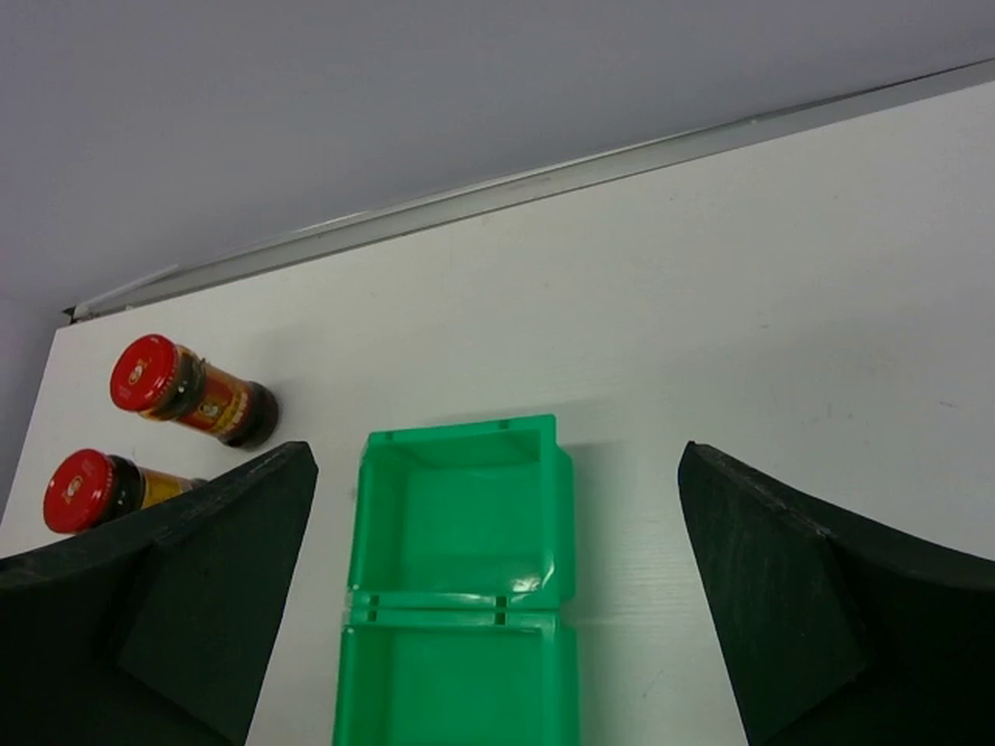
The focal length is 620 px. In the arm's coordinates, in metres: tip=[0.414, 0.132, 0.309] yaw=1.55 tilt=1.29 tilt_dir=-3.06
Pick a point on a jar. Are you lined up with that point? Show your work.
Jar: pixel (160, 381)
Going straight down, the gripper lands at: (668, 574)
Gap right in the image ≈ -0.350 m
Gap up in the image ≈ 0.145 m
Image right, in the arm's axes = (cos(yaw), sin(yaw)) = (cos(1.55), sin(1.55)) = (0.021, 1.000)
Image up, in the arm's axes = (-sin(yaw), cos(yaw)) = (-1.000, 0.021)
Move = gap right × image right + gap up × image up = -0.350 × (0.021, 1.000) + 0.145 × (-1.000, 0.021) = (-0.152, -0.347) m
Goal = tip + move = (0.414, 0.132) + (-0.152, -0.347) = (0.262, -0.215) m
Distance to move = √((-0.152)² + (-0.347)²) = 0.379 m
Lined up (within 0.02 m)? 0.379 ≥ 0.02, so no
